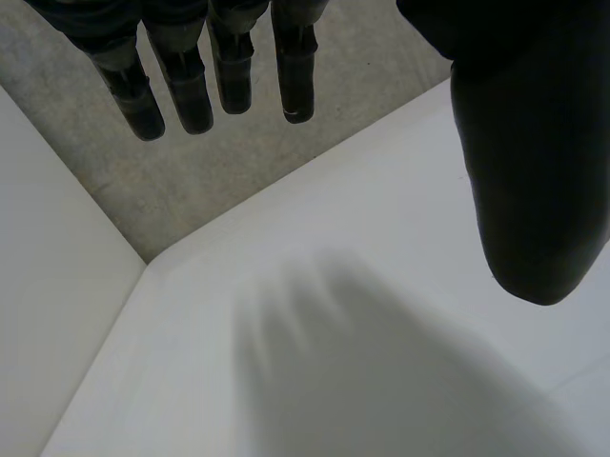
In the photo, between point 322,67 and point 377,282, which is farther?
point 322,67

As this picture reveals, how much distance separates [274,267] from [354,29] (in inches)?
17.34

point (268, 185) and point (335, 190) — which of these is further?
point (268, 185)

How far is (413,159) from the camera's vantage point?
39.3cm

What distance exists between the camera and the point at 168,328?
13.69 inches

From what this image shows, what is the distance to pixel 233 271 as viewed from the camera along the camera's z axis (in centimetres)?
38.6

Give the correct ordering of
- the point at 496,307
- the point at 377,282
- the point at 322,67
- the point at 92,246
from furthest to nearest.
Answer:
the point at 322,67
the point at 92,246
the point at 377,282
the point at 496,307

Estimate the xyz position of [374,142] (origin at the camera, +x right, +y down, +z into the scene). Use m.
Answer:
(0.097, -0.127, 0.530)

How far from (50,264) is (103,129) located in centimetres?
24.9

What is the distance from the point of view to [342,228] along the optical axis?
1.110ft

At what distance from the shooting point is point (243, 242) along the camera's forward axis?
0.450m

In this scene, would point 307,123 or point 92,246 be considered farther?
point 307,123

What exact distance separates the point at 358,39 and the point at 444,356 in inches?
21.99

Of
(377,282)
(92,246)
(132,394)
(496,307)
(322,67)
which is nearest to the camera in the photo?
(496,307)

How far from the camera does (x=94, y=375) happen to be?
34.5cm

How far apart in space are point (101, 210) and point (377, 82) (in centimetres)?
49.0

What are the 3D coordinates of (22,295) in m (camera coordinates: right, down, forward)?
(-0.267, 0.060, 0.350)

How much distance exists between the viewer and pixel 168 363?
0.955 ft

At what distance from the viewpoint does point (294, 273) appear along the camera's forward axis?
310mm

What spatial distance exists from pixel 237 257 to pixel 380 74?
402 millimetres

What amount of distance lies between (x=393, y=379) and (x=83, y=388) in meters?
0.300

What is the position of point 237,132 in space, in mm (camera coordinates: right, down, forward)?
(-109, -159, 600)

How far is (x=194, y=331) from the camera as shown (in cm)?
31.4
